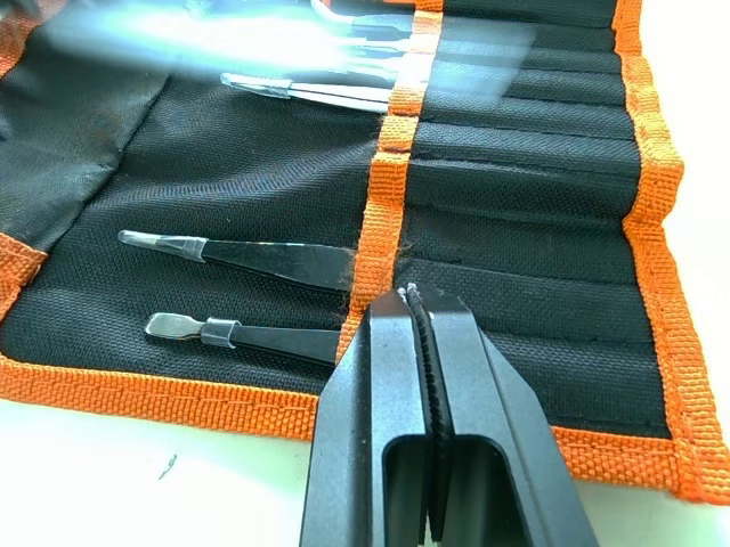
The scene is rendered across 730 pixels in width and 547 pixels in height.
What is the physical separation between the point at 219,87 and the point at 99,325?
3.38 inches

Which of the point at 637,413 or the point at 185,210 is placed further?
the point at 185,210

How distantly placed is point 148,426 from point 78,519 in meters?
0.02

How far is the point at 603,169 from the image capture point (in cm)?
10.4

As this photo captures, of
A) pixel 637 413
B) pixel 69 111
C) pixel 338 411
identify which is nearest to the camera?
pixel 338 411

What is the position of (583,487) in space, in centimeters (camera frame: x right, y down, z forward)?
(4.1, 4.1, 8.3)

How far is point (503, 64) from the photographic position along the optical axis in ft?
0.45

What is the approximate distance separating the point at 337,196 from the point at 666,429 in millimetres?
89

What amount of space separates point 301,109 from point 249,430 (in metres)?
0.10

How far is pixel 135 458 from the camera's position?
3.69 inches

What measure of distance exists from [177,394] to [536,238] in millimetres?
91

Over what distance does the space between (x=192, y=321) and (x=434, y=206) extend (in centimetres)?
6.6

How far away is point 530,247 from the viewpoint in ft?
0.36

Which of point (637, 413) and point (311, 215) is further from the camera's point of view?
point (311, 215)

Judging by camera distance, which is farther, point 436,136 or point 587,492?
point 436,136

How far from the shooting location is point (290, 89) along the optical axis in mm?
142

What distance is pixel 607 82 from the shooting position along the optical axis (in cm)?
13.0

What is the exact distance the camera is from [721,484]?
8.0cm

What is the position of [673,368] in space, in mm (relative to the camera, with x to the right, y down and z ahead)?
(64, 20, 91)

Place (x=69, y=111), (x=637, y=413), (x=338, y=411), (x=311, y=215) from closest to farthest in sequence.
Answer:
(x=338, y=411), (x=637, y=413), (x=311, y=215), (x=69, y=111)

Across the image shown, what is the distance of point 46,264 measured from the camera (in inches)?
4.61

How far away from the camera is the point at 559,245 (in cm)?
10.6

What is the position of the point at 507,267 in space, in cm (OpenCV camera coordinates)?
(3.6, -0.1, 11.3)
